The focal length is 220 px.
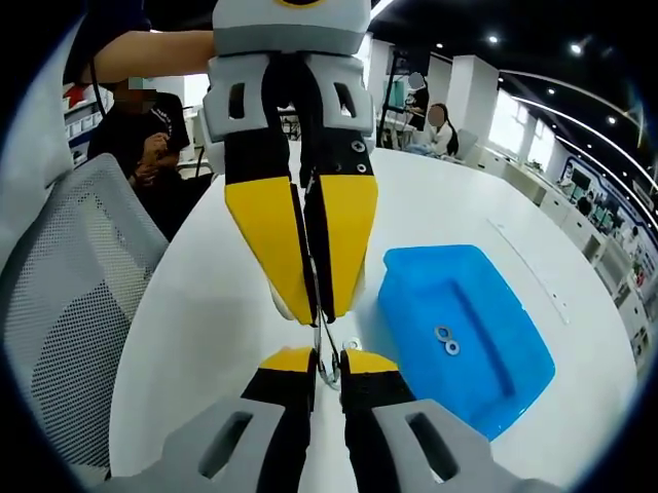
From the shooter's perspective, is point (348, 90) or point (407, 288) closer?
point (348, 90)

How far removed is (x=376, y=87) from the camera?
3063mm

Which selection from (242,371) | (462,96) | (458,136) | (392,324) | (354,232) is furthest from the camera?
(462,96)

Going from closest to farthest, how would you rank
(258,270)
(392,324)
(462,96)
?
(392,324)
(258,270)
(462,96)

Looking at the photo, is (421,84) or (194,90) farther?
(194,90)

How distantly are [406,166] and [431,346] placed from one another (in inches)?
22.41

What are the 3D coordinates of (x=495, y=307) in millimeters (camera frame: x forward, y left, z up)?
(169, -166, -57)

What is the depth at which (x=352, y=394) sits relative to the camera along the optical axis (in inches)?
2.60

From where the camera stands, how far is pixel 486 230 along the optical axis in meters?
0.348

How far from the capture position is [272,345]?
0.516 ft

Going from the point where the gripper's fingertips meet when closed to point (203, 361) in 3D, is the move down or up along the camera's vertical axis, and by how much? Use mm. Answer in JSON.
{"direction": "down", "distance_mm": 25}

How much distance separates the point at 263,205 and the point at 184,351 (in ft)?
0.520

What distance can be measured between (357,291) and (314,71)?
10.2cm

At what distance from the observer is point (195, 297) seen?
0.589 ft

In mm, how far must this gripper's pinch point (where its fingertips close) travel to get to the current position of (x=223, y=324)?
105

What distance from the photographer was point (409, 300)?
0.476 feet

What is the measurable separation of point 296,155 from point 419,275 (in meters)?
0.470

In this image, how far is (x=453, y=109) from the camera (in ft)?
9.651

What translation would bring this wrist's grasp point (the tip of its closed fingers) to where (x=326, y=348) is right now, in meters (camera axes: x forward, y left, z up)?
(0.035, 0.008, -0.016)

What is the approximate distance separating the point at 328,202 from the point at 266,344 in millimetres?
137

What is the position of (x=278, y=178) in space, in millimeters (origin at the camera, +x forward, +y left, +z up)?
(63, 16, 23)

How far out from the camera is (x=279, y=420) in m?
0.046

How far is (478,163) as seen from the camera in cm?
293.4

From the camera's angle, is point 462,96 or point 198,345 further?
point 462,96

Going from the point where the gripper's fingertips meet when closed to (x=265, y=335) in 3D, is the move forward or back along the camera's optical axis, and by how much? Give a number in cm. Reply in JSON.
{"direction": "forward", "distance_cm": 3.8}

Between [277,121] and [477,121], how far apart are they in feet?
14.804

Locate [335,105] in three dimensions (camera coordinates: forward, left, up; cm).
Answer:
(7.6, -0.2, 6.1)
